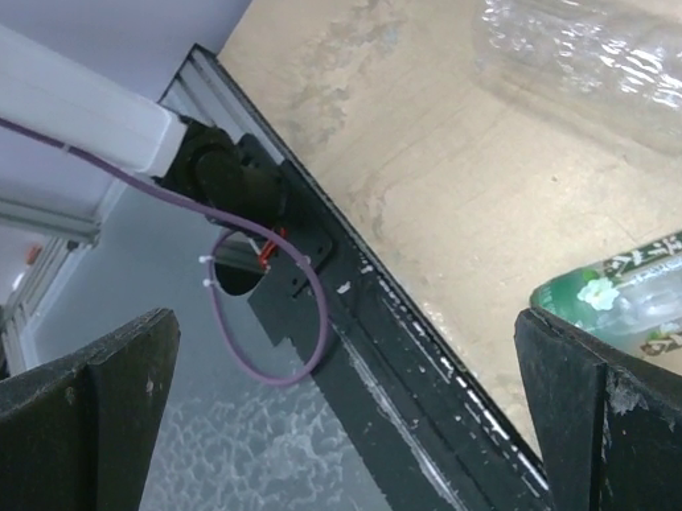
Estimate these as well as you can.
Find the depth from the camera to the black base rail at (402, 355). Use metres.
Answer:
0.463m
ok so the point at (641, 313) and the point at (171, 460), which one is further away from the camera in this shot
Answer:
the point at (171, 460)
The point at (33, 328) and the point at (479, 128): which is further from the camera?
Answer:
the point at (33, 328)
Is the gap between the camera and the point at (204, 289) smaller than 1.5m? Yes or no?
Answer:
yes
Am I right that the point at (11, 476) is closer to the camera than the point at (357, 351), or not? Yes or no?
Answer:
yes
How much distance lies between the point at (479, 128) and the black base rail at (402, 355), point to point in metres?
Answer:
0.194m
